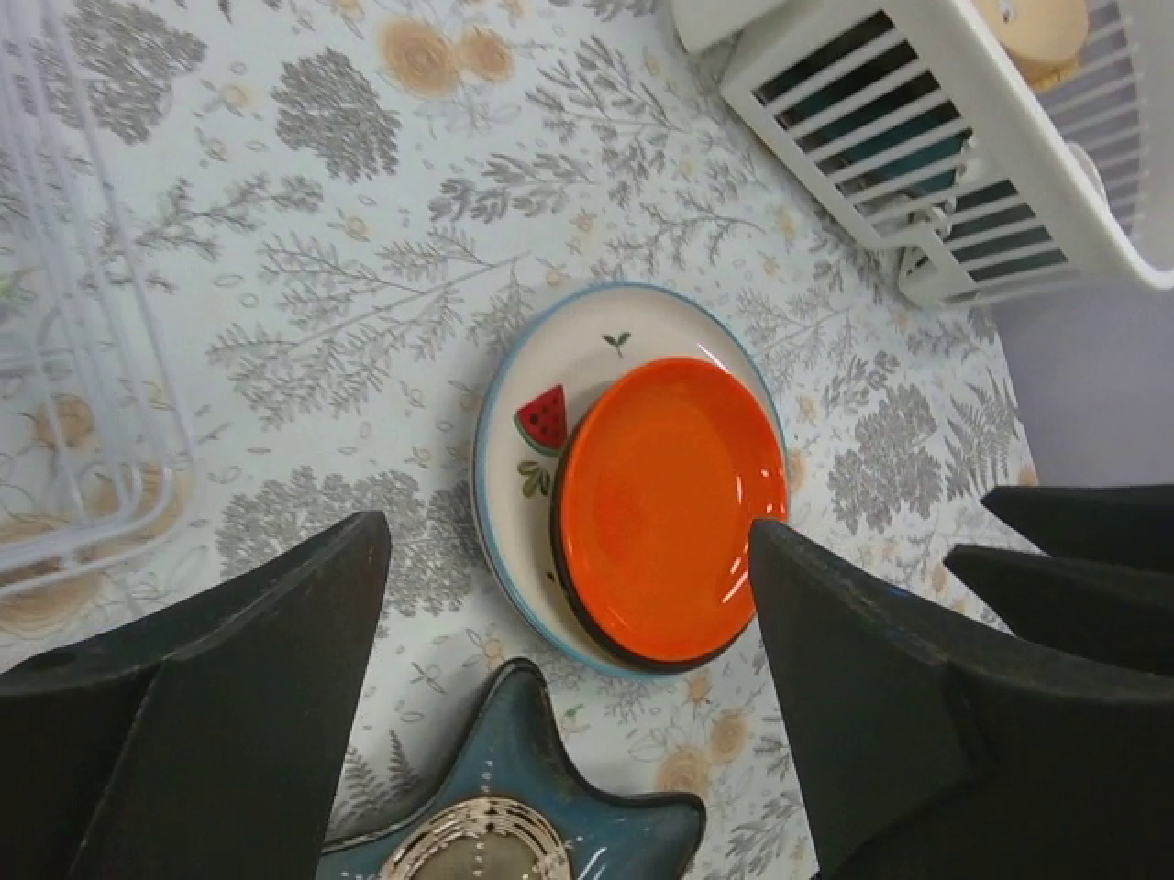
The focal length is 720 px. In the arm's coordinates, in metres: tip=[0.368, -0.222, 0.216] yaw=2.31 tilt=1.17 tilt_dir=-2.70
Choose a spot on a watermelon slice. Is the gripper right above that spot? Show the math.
Watermelon slice: pixel (540, 420)
Where the gripper would land: (313, 561)
Error right in the image ~ 0.097 m
Error up in the image ~ 0.071 m
Image right, in the arm's axes = (cos(yaw), sin(yaw)) = (cos(2.31), sin(2.31)) = (-0.674, 0.739)
Image up, in the arm's axes = (-sin(yaw), cos(yaw)) = (-0.739, -0.674)
Move = error right * image right + error up * image up = 0.097 * (-0.674, 0.739) + 0.071 * (-0.739, -0.674) = (-0.118, 0.024) m
Goal = tip + move = (0.368, -0.222) + (-0.118, 0.024) = (0.250, -0.198) m
Length of the move = sqrt((-0.118)**2 + 0.024**2) = 0.120 m
Lined up (within 0.02 m)? 0.120 >= 0.02, so no
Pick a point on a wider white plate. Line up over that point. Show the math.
Wider white plate: pixel (609, 329)
Where the gripper would land: (313, 561)
Error right in the image ~ 0.136 m
Error up in the image ~ 0.125 m
Image right, in the arm's axes = (cos(yaw), sin(yaw)) = (cos(2.31), sin(2.31)) = (-0.674, 0.739)
Image up, in the arm's axes = (-sin(yaw), cos(yaw)) = (-0.739, -0.674)
Move = error right * image right + error up * image up = 0.136 * (-0.674, 0.739) + 0.125 * (-0.739, -0.674) = (-0.184, 0.016) m
Goal = tip + move = (0.368, -0.222) + (-0.184, 0.016) = (0.184, -0.206) m
Length of the move = sqrt((-0.184)**2 + 0.016**2) = 0.185 m
Lined up before the move (within 0.02 m)? 0.185 >= 0.02, so no
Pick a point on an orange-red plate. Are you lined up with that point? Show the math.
Orange-red plate: pixel (674, 459)
Where the gripper would land: (313, 561)
Error right in the image ~ 0.167 m
Error up in the image ~ 0.057 m
Image right, in the arm's axes = (cos(yaw), sin(yaw)) = (cos(2.31), sin(2.31)) = (-0.674, 0.739)
Image up, in the arm's axes = (-sin(yaw), cos(yaw)) = (-0.739, -0.674)
Move = error right * image right + error up * image up = 0.167 * (-0.674, 0.739) + 0.057 * (-0.739, -0.674) = (-0.155, 0.085) m
Goal = tip + move = (0.368, -0.222) + (-0.155, 0.085) = (0.213, -0.137) m
Length of the move = sqrt((-0.155)**2 + 0.085**2) = 0.177 m
Lined up (within 0.02 m)? 0.177 >= 0.02, so no
